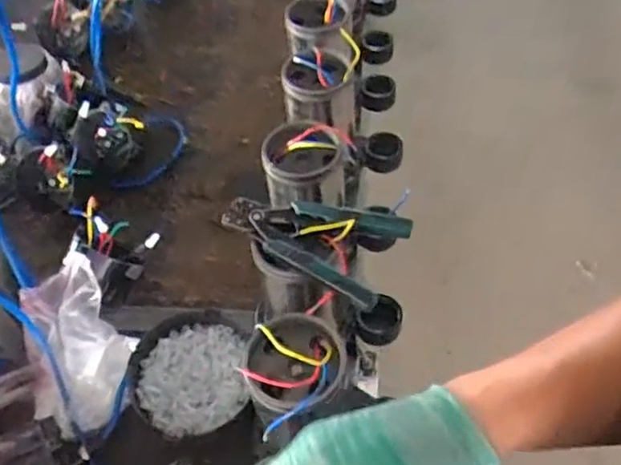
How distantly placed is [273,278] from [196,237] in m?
0.28

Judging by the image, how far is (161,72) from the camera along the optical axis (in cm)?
109.5

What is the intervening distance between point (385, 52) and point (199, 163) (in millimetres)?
350

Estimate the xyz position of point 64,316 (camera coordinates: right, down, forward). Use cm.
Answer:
(-26.2, 8.9, 66.4)

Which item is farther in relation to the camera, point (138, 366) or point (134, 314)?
point (134, 314)

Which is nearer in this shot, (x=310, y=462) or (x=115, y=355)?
(x=310, y=462)

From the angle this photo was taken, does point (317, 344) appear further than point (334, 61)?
No

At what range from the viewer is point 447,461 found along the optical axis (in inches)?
12.53

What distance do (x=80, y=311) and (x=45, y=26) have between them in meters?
0.63

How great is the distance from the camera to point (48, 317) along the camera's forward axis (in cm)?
68.9

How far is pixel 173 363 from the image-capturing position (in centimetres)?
71.4

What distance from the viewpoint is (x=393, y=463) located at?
12.48 inches

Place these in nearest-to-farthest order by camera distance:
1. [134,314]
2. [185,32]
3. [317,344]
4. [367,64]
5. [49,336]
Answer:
1. [317,344]
2. [49,336]
3. [134,314]
4. [367,64]
5. [185,32]

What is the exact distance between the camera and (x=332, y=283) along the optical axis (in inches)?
22.47

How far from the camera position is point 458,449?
1.053 ft

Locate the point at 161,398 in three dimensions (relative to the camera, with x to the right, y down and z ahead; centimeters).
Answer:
(-16.5, 18.5, 69.3)

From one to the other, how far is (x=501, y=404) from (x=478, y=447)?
2.9cm

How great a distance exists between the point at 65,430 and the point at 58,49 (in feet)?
2.30

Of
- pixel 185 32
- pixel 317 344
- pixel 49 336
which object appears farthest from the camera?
pixel 185 32

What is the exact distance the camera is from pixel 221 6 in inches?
46.36

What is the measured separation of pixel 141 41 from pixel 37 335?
642 mm

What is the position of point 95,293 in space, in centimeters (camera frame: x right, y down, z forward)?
(-23.3, 6.6, 67.7)

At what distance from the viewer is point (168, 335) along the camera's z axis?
731 mm
